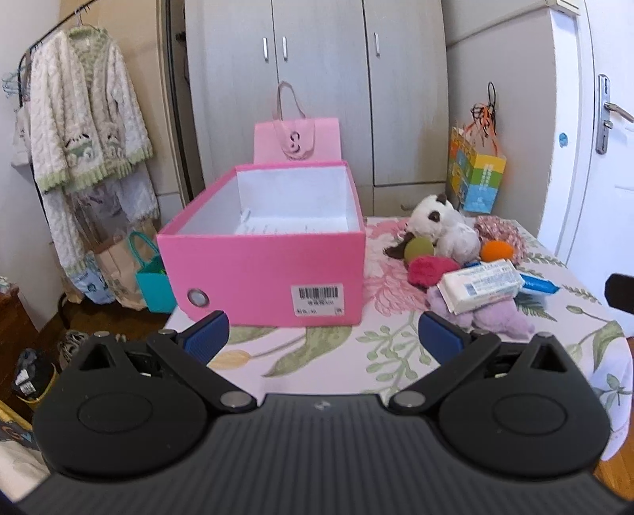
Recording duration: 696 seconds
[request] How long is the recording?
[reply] 696 seconds
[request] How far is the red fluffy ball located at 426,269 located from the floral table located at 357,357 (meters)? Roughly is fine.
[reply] 0.14 m
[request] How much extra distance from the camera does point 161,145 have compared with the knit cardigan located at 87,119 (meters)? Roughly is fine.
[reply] 0.40 m
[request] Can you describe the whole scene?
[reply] A robot gripper faces a table with a floral cloth in a room with pale cabinets. An open pink box sits on the table next to a pile of soft toys and small packages. Clothes hang on a rack to the left, and there is a white door on the right.
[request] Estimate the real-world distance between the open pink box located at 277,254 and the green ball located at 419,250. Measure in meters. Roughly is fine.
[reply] 0.21 m
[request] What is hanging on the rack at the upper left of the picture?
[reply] A cream and green knitted cardigan
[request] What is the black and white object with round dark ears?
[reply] A panda plush toy
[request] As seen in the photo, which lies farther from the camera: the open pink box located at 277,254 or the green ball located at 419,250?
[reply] The green ball
